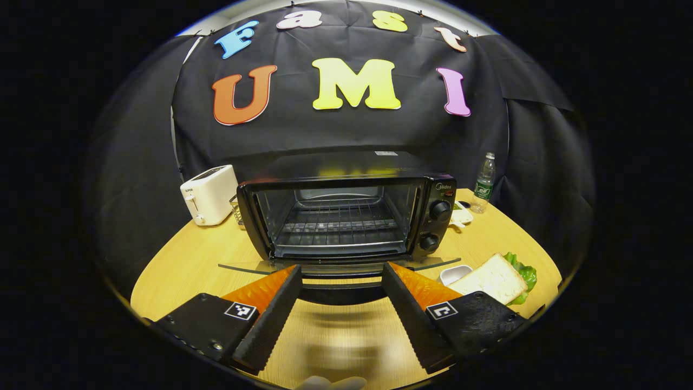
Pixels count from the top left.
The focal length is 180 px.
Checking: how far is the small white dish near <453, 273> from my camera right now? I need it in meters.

around 0.222 m

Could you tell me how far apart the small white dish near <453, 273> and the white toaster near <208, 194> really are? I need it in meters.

around 0.598 m

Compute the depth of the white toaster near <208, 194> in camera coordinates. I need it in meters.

around 0.369 m

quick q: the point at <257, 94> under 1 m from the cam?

yes

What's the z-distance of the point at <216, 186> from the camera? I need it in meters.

around 0.410 m

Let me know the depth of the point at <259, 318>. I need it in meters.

around 0.063 m

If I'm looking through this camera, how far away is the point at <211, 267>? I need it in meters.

around 0.267 m

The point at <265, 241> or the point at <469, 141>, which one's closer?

the point at <265, 241>

